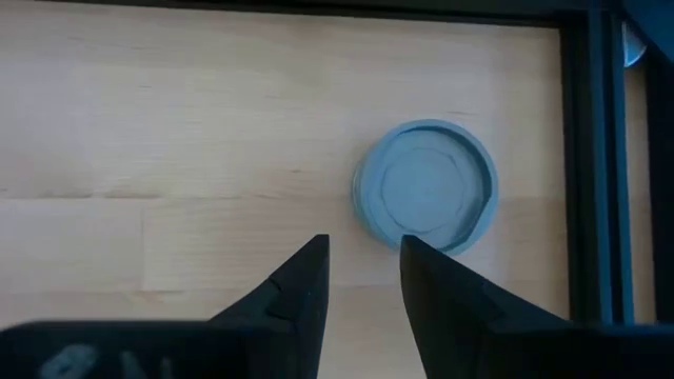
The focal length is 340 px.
depth margin point x=645, y=246 over point x=442, y=185 ... 1 in.
point x=585, y=202 vs the flat can near x=427, y=198 nearer ... The flat can near x=427, y=198.
point x=258, y=226 depth from viewpoint ... 7 in.
camera depth of point x=405, y=97 ... 8 in.
depth of point x=343, y=304 ... 7 in.
point x=645, y=246 ↔ point x=442, y=185 distance ... 5 in.
point x=17, y=238 observed depth ... 7 in.
